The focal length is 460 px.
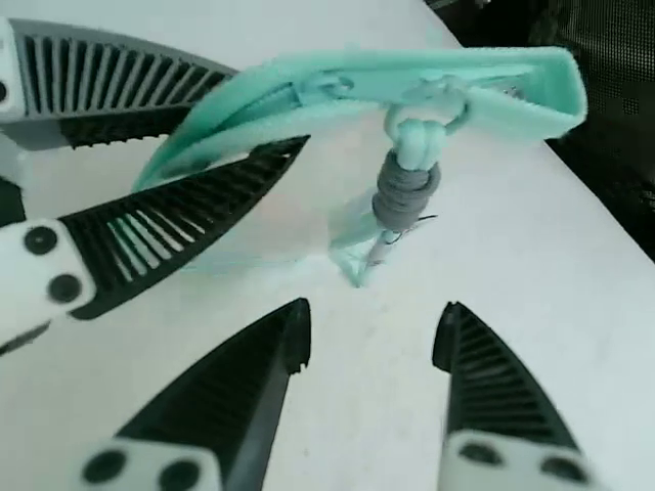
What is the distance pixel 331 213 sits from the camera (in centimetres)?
35.5

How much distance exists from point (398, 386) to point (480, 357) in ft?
0.718

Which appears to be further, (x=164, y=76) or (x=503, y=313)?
(x=503, y=313)

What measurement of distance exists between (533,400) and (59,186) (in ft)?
1.003

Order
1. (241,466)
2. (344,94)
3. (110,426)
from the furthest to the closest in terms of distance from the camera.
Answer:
(110,426) > (344,94) > (241,466)

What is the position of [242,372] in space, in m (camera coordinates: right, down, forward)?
(-0.021, 0.028, 0.101)

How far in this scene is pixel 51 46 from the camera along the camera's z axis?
100 millimetres

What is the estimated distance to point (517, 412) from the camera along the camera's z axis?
0.091 metres

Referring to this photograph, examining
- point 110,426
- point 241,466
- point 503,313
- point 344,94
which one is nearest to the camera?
point 241,466

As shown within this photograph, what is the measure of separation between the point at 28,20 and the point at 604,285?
0.450 metres

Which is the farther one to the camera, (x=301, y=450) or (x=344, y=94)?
(x=301, y=450)

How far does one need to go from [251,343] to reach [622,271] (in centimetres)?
42.9

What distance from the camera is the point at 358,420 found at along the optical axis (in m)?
0.299

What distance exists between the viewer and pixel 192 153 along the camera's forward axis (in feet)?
0.396

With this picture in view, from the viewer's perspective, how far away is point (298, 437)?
0.282 m

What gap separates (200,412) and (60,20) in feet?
1.215

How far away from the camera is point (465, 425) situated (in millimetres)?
90

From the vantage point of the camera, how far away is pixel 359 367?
313 millimetres

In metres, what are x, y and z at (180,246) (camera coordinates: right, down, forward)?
(-0.039, 0.000, 0.114)

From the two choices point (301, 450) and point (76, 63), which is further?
point (301, 450)

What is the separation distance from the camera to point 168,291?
0.293m

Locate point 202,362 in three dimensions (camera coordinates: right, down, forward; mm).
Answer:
(-31, 26, 104)
